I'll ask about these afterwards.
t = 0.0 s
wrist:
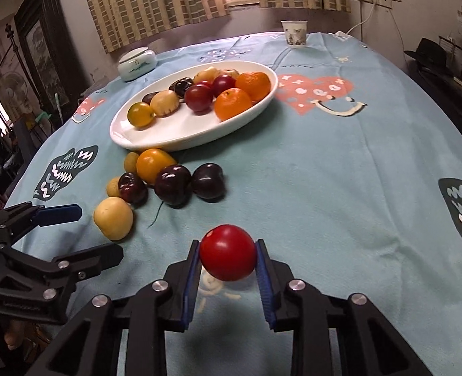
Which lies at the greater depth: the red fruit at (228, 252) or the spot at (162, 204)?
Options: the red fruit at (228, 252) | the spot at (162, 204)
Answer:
the spot at (162, 204)
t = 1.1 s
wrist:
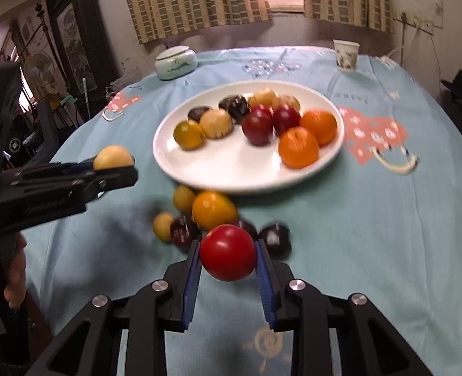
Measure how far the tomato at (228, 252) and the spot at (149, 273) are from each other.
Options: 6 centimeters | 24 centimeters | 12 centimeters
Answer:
12 centimeters
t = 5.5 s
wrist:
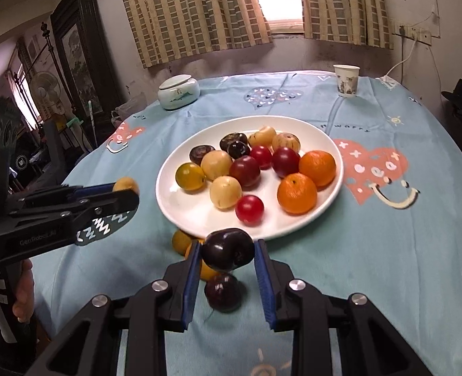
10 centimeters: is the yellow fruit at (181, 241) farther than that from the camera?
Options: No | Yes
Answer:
Yes
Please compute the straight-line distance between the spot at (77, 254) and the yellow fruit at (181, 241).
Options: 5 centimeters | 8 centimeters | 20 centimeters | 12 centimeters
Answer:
20 centimeters
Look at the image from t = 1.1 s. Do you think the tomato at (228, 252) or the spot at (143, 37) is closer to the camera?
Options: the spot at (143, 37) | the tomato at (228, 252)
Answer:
the tomato at (228, 252)
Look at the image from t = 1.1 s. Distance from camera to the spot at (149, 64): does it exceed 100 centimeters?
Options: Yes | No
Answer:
Yes
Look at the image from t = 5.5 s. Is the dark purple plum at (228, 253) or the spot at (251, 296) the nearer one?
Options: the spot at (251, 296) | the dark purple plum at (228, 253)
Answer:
the dark purple plum at (228, 253)
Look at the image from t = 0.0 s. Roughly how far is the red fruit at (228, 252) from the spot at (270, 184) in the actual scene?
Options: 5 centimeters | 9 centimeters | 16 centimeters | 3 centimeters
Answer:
9 centimeters
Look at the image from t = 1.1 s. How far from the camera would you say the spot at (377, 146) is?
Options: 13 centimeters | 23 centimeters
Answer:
23 centimeters
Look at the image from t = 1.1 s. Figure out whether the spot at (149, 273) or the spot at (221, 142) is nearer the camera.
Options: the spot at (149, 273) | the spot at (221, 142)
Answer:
the spot at (149, 273)
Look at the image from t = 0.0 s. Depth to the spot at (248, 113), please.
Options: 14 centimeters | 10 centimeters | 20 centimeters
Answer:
20 centimeters
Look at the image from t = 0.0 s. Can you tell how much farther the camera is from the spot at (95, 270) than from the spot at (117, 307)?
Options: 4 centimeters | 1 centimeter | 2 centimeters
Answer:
4 centimeters
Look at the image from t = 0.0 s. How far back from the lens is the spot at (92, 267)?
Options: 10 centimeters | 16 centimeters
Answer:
10 centimeters
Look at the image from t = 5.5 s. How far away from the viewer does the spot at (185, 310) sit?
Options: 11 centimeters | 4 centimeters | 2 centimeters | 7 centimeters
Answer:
7 centimeters
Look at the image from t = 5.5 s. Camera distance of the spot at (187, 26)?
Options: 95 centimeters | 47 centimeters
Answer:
95 centimeters
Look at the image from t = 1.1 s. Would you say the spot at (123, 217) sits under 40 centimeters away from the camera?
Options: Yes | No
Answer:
Yes
